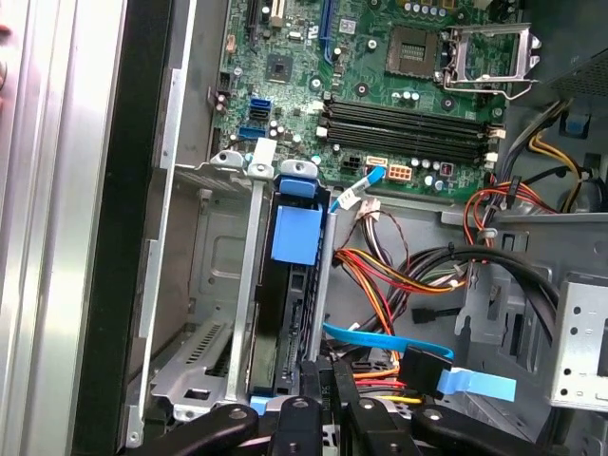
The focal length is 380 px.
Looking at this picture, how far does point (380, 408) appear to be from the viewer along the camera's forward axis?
10.8 centimetres

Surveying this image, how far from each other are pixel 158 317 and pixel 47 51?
268 mm

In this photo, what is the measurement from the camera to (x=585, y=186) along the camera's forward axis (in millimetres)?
338

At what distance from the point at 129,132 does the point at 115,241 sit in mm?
48

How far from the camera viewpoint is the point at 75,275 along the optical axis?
1.099 ft

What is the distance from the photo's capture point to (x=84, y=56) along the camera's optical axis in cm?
32.9

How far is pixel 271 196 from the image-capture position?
0.186m

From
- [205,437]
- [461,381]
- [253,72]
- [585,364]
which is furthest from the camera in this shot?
[253,72]

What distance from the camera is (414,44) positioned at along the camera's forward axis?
1.049ft

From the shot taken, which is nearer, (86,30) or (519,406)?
(519,406)

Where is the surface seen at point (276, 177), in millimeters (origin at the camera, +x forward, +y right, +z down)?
(180, -13, -27)

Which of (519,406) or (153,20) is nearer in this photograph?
(153,20)

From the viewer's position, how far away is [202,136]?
30.3cm

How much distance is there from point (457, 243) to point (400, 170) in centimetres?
8.9

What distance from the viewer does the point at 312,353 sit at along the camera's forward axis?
19.3 centimetres

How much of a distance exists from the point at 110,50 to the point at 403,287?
32.1cm

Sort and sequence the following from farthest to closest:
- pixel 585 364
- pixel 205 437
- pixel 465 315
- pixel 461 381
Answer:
pixel 465 315 > pixel 585 364 > pixel 461 381 > pixel 205 437

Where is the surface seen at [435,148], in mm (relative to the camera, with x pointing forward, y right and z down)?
(317, 111, -71)

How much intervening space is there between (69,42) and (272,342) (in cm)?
32.6

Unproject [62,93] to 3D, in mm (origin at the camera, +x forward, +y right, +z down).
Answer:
(330, -215, -124)

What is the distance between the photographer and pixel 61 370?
1.108ft

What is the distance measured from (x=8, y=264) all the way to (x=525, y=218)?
43.0 centimetres
